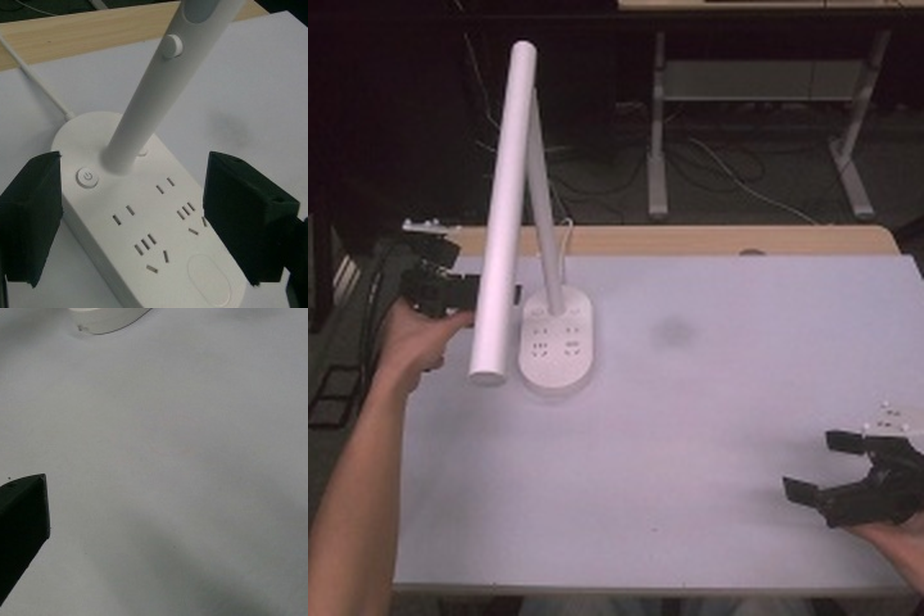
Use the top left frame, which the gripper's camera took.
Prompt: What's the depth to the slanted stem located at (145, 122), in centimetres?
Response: Estimated at 16.2 centimetres.

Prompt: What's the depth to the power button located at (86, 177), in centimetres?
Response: Estimated at 19.2 centimetres.

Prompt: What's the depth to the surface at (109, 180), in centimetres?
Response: Estimated at 20.1 centimetres.

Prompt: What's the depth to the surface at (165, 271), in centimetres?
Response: Estimated at 18.4 centimetres.

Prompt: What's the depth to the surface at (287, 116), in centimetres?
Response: Estimated at 39.8 centimetres.

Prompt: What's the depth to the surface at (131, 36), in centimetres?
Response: Estimated at 39.9 centimetres.

